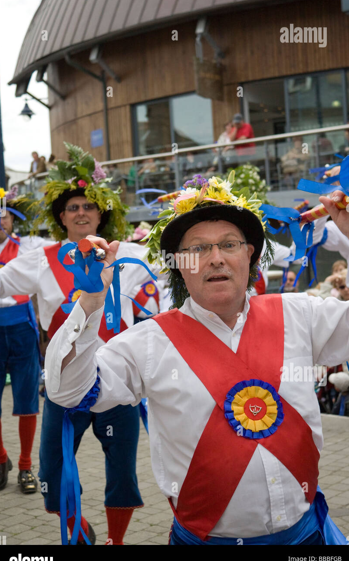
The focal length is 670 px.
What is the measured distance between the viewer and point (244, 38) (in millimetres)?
15175

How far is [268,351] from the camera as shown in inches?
96.3

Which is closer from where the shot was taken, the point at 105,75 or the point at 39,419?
the point at 39,419

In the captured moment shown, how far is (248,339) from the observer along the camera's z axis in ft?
8.10

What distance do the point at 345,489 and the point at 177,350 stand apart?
3.12m

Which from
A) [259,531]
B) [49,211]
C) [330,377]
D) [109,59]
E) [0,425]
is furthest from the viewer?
[109,59]

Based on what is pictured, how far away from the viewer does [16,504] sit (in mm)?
5080

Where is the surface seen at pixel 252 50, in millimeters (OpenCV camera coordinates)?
(1755, -5171, 15111)

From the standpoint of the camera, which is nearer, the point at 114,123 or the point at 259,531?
the point at 259,531

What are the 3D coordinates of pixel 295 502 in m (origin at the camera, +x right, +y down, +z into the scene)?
(0.42, 0.77, 2.33)

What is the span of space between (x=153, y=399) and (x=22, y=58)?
63.5ft

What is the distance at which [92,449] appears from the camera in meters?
6.51

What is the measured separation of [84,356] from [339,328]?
95cm

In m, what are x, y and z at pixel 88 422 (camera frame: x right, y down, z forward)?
(-0.48, 0.78, 3.71)

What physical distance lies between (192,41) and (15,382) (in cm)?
1235

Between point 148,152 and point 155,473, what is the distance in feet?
51.0

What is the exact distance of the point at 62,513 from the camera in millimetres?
2481

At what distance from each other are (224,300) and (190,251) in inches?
9.6

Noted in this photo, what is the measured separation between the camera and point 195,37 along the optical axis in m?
15.8

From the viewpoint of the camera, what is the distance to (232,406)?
2350 mm

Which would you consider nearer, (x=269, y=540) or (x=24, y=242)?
(x=269, y=540)

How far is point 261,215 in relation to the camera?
9.25 ft

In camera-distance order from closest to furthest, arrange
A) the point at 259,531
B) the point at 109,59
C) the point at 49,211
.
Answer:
1. the point at 259,531
2. the point at 49,211
3. the point at 109,59
